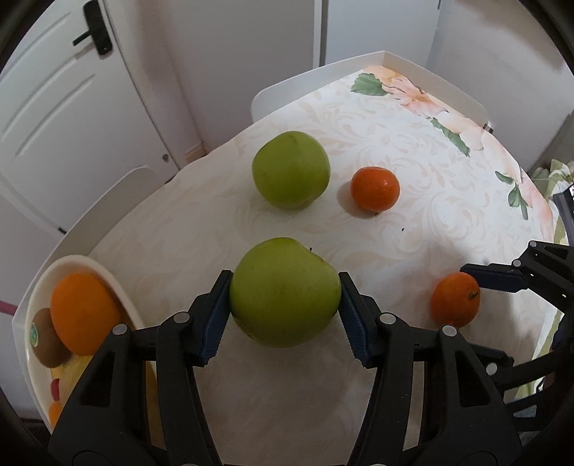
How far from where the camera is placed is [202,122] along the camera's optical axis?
0.903 m

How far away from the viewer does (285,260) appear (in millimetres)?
90

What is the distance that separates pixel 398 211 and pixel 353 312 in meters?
0.105

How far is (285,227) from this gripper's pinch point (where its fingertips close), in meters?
0.036

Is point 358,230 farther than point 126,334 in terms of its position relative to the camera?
Yes

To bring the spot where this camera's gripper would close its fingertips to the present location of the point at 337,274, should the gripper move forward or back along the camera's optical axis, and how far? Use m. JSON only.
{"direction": "back", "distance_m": 0.028}

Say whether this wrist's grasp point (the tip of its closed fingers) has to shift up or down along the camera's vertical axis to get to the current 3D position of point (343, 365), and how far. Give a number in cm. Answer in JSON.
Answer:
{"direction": "down", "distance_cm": 5.2}

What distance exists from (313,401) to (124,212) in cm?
19.9

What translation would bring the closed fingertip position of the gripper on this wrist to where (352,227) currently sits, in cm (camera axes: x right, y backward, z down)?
(4.7, -2.0, -2.9)

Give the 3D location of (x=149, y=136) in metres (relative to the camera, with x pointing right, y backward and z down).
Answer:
(-0.648, -0.855, -0.398)

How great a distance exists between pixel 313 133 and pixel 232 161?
0.081 meters

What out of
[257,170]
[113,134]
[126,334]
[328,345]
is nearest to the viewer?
[126,334]

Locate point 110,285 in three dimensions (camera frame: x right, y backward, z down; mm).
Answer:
(-109, -101, 41)

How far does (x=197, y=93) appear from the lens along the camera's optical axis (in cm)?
72.4

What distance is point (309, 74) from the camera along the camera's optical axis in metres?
0.201

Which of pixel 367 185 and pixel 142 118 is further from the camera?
pixel 142 118

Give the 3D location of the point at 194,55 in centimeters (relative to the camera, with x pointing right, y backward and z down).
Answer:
(-29.7, -52.4, -53.5)

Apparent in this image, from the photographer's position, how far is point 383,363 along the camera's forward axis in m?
0.053

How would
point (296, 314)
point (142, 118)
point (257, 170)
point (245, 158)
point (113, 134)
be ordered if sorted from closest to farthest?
point (296, 314) < point (257, 170) < point (245, 158) < point (113, 134) < point (142, 118)

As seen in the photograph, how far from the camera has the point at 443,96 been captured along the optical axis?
23.0 cm

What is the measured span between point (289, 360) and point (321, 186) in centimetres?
10.9

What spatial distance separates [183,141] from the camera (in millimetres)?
1031

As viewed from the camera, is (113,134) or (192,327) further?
(113,134)

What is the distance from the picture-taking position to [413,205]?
15.7 centimetres

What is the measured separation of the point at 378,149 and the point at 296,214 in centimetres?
10.6

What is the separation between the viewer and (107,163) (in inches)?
29.81

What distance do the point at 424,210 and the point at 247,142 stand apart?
0.166m
